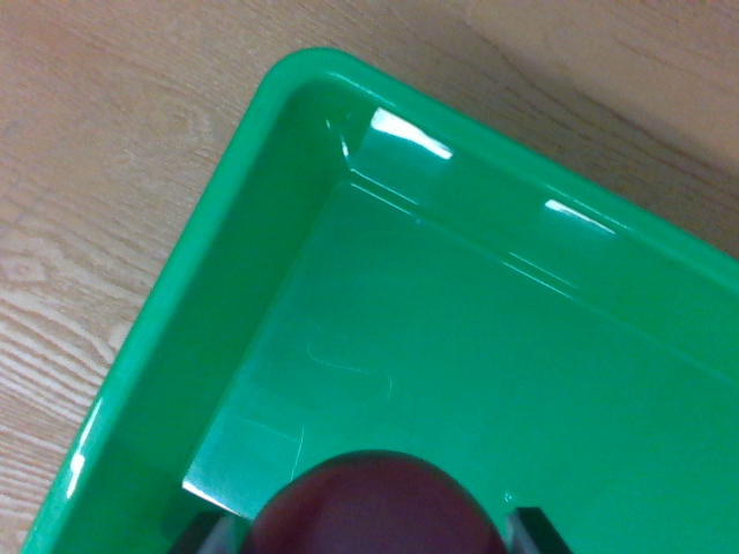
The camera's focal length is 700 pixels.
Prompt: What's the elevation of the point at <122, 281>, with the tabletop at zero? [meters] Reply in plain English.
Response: Its height is 0.000 metres.

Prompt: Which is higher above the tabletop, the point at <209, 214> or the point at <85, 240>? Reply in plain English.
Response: The point at <209, 214> is higher.

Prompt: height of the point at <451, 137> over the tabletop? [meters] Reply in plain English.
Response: Its height is 0.130 metres.

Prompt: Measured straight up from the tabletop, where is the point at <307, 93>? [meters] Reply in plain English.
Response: It's 0.125 metres up.

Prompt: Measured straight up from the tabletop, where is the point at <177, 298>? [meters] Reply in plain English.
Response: Its height is 0.131 metres.

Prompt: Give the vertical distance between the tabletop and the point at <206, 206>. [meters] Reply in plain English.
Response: It's 0.131 metres up.

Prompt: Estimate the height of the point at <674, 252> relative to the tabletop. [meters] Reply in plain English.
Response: Its height is 0.131 metres.

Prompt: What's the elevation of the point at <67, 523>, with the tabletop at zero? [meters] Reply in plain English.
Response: It's 0.126 metres up.

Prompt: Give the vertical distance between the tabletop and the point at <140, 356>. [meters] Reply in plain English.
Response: It's 0.132 metres up.

